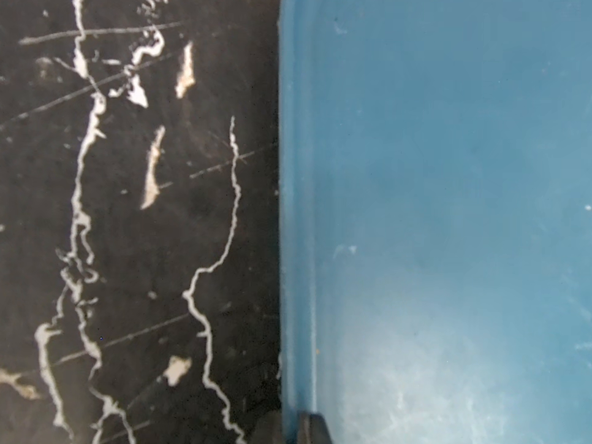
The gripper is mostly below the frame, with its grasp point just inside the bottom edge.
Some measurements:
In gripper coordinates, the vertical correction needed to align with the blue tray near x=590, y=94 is 0.06 metres up.
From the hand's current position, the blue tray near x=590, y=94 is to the right.
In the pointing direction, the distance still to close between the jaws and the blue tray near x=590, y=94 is 0.06 metres.
